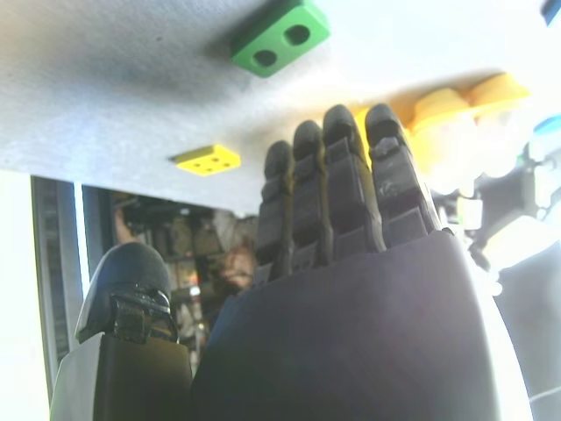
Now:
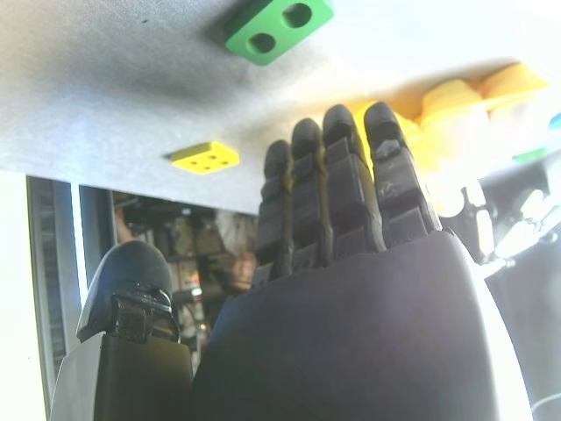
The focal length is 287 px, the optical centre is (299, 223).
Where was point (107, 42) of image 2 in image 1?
[123, 56]
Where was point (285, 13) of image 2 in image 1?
[286, 33]
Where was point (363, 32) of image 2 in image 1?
[357, 46]
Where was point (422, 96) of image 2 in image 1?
[414, 103]
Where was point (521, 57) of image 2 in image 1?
[506, 68]
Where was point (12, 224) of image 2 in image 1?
[17, 222]
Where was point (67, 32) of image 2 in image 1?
[87, 47]
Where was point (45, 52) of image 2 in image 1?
[65, 64]
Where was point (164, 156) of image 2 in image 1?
[169, 158]
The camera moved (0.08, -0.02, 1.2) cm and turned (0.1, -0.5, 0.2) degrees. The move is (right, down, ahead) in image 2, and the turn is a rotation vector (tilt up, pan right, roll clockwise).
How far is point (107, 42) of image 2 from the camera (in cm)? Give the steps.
Match in image 1: (123, 56)
Lens distortion: small
With the camera's turn undone = (123, 56) rotated by (-0.1, 0.5, -0.2) degrees = (126, 58)
Parallax in x = 126 - 107 = 19 px
Pixels from centre = 126 - 299 = -173 px
Depth = (focal length * move right - pixels from centre * move ahead) / parallax = (287 * 0.08 - (-173) * 1.2) / 19 = (22.96 - (-207.6)) / 19 = 230.56 / 19 = 12.1 cm
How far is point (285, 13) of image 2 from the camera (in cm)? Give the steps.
Match in image 1: (286, 33)
Lens distortion: small
With the camera's turn undone = (286, 33) rotated by (-0.1, 0.5, -0.2) degrees = (288, 34)
Parallax in y = 34 - 13 = 21 px
Pixels from centre = 34 - 223 = -189 px
Depth = (focal length * move down - pixels from centre * move ahead) / parallax = (287 * (-0.02) - (-189) * 1.2) / 21 = (-5.74 - (-226.8)) / 21 = 221.06 / 21 = 10.5 cm
